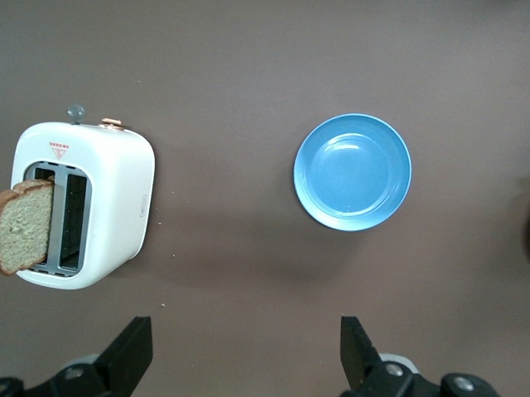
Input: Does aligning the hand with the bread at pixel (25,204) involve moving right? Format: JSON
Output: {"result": false}
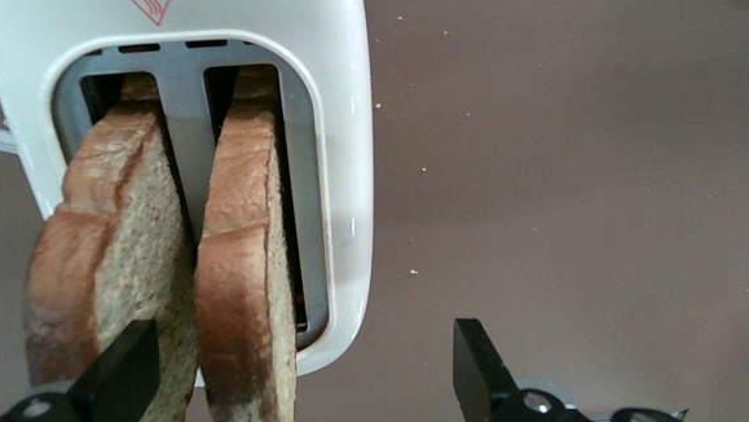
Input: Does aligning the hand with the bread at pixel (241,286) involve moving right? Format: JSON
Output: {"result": false}
